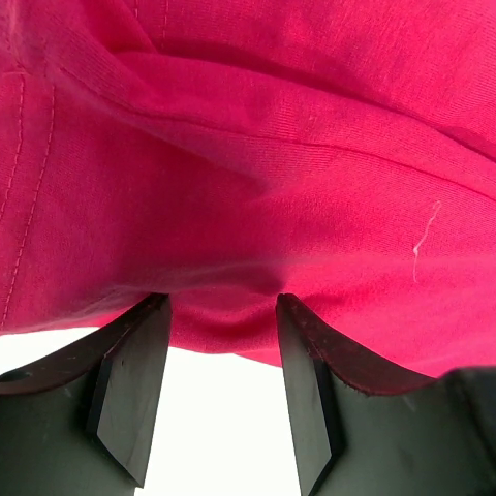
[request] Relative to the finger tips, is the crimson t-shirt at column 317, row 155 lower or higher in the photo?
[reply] higher
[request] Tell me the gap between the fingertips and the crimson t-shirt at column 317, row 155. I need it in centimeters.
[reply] 6.8 cm
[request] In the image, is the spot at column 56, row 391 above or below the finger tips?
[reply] below
